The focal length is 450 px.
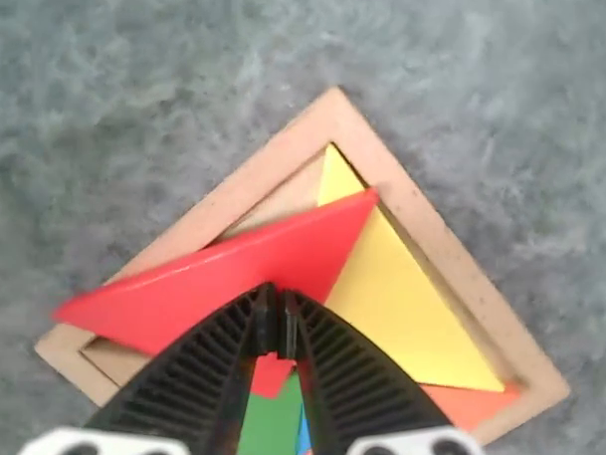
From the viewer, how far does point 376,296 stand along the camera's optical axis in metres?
0.128

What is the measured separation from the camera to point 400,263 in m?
0.125

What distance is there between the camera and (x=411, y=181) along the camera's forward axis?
117 millimetres

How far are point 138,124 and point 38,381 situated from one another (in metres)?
0.095

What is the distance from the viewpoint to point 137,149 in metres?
0.124

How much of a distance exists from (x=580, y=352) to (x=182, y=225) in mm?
132

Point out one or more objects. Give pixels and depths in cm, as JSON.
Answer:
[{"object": "smooth red triangle", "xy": [233, 279], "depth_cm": 12.3}, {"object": "square wooden tray", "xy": [274, 160], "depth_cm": 11.7}, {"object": "flat yellow triangle", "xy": [402, 307], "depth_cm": 13.0}]

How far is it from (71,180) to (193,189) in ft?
0.112

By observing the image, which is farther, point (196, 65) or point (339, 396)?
point (196, 65)

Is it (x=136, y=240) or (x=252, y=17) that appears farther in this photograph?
(x=136, y=240)

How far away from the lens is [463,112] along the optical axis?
0.120 m

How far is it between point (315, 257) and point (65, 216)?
74mm

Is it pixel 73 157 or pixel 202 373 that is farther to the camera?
pixel 73 157

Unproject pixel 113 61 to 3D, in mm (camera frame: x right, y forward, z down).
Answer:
(-49, 117, -43)

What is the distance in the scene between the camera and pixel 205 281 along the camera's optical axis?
124 mm

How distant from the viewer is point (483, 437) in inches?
5.75

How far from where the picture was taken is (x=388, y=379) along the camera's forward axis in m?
0.090

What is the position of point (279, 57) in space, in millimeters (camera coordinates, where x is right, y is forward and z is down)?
(-6, 116, -44)
